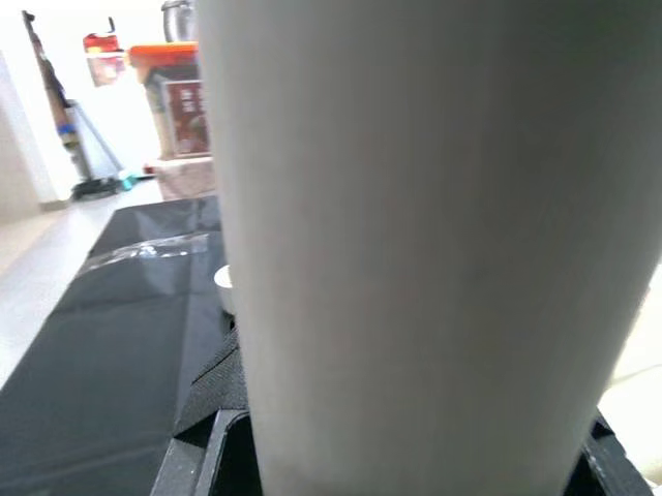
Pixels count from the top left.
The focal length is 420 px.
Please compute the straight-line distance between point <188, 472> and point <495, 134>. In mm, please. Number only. 61
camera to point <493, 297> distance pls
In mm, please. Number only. 45
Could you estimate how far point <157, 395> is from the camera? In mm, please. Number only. 325
